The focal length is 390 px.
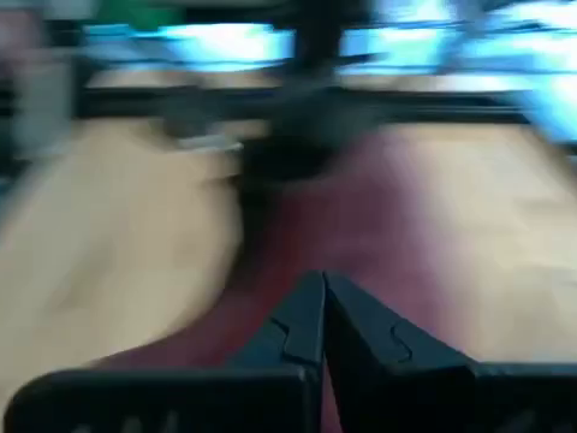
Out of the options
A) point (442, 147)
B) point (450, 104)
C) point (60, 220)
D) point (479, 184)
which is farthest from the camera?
point (450, 104)

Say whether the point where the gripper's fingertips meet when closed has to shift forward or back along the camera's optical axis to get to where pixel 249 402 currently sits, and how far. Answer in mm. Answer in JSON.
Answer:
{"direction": "back", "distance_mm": 74}

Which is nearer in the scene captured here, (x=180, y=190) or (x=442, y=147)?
(x=180, y=190)

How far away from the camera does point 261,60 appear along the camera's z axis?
2.684ft

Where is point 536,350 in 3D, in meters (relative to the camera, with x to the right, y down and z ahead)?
(0.224, 0.121, 0.347)

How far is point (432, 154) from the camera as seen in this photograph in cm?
58.1

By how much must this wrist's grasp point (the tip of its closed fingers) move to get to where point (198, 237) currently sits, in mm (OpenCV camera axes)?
(-111, 5, 330)

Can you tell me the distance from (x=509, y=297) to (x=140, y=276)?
373mm

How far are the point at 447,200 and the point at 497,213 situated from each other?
0.061m

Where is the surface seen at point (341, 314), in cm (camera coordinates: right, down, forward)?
(1.1, 2.0, 8.0)

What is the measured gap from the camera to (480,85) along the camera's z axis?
746 mm

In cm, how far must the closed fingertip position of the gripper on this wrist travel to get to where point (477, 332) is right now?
31.1

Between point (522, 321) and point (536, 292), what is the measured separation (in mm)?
47

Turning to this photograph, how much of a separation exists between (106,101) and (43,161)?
0.158m

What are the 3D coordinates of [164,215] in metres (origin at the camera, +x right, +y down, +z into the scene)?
(-0.147, -0.001, 0.463)

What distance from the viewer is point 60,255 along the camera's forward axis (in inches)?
16.25

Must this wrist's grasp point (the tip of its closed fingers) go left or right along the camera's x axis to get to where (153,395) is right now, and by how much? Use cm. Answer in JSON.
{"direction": "left", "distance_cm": 2.3}

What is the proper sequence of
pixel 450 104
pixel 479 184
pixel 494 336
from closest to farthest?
pixel 494 336
pixel 479 184
pixel 450 104

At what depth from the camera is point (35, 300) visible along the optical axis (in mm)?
369

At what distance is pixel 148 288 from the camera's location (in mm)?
384

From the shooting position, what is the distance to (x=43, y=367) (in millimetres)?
320

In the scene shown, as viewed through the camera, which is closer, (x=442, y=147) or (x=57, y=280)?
(x=57, y=280)

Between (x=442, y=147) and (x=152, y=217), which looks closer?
(x=152, y=217)

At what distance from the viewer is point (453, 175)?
0.546 meters

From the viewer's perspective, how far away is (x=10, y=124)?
2.002 feet

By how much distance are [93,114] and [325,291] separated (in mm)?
657

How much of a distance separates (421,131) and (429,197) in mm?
174
